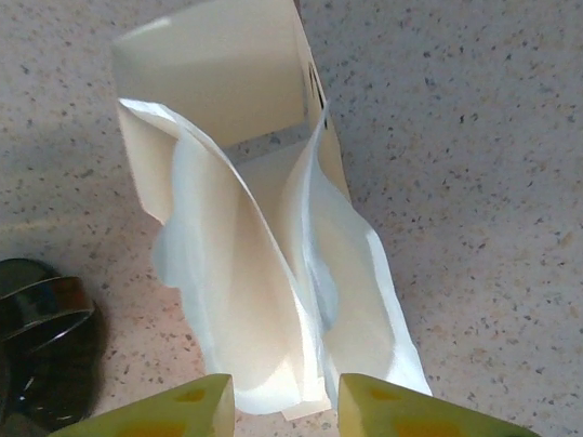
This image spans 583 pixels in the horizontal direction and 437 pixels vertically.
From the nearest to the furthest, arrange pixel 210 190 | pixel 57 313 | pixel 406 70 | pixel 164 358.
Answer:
pixel 210 190
pixel 57 313
pixel 164 358
pixel 406 70

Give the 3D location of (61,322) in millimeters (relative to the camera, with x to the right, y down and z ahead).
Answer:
(-91, 41, 162)

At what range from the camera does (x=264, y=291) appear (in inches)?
4.72

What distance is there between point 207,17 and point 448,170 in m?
0.145

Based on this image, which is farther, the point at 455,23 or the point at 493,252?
the point at 455,23

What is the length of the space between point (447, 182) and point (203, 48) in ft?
0.463

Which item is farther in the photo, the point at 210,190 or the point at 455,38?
the point at 455,38

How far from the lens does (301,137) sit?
0.722 ft

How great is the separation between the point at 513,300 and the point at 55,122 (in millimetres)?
253

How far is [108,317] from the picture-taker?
208mm

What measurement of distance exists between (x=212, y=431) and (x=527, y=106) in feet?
0.716

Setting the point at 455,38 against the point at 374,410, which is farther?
the point at 455,38

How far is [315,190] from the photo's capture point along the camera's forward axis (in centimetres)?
10.1

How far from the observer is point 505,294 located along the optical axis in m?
0.199

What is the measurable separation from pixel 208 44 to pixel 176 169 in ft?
0.126

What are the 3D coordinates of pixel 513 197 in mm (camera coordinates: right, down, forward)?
(107, -10, 208)

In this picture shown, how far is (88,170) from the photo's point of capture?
22.4 cm

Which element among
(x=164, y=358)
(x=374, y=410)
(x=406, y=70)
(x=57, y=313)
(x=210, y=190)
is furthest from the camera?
(x=406, y=70)

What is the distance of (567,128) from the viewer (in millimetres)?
213

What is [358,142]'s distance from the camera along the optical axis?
0.218 metres

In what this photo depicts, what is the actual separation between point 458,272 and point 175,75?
15.4 centimetres

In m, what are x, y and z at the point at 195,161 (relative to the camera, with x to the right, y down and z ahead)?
(-0.023, -0.014, 0.102)

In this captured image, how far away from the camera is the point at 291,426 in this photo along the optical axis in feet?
0.631
